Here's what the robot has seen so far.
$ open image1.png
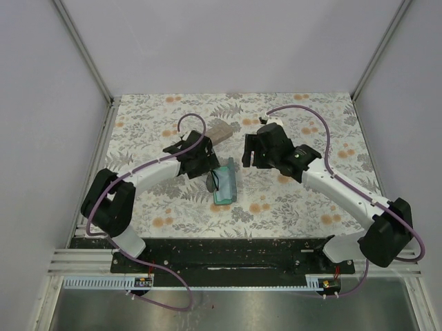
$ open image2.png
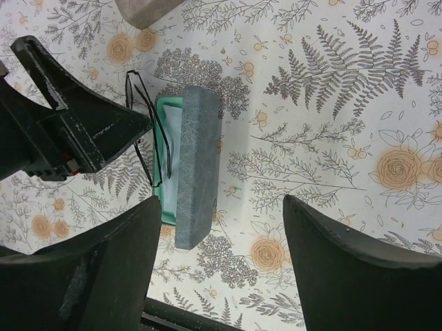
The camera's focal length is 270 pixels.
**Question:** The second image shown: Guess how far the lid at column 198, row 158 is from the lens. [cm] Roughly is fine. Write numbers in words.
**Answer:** Twenty-six centimetres.

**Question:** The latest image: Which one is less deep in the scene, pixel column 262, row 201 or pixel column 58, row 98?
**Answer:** Pixel column 58, row 98.

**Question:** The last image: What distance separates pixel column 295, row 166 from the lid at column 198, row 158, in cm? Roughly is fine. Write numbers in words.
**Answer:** Twelve centimetres.

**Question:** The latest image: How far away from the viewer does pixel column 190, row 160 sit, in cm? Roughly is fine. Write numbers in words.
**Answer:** Twenty-five centimetres.

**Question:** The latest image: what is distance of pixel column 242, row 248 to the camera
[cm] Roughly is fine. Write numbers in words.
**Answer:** Thirty-three centimetres.

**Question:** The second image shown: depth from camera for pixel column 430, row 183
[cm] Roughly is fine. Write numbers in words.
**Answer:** Twenty-seven centimetres.

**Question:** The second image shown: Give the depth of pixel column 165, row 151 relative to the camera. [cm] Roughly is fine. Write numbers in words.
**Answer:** Thirty-four centimetres.

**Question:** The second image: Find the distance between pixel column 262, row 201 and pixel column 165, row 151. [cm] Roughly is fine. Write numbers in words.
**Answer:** Fourteen centimetres.

